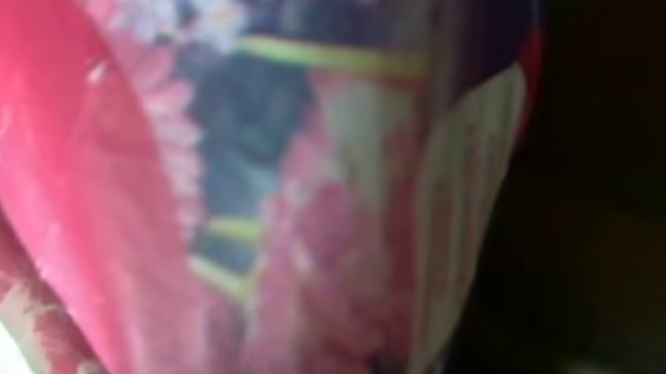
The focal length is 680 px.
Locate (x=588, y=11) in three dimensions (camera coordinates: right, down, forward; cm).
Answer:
(2.7, -1.9, 7.8)

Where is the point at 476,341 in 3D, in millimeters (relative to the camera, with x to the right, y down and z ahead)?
(19, 21, 98)

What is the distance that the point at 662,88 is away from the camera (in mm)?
77

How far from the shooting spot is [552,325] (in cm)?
9.2

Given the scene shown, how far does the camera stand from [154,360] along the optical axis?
6.2 centimetres

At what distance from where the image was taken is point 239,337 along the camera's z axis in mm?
61

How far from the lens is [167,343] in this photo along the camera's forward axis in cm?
6.2

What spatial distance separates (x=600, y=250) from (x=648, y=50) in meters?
0.02

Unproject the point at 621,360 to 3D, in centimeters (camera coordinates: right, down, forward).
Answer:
(3.3, 2.0, 8.9)

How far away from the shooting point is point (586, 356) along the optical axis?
9.1 cm

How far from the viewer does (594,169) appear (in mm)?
83

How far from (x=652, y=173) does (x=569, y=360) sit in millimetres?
27

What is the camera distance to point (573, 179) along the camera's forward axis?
85 millimetres

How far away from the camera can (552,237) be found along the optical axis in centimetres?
8.8

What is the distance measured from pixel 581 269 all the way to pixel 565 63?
0.081 feet

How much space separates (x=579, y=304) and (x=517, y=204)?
0.01 metres
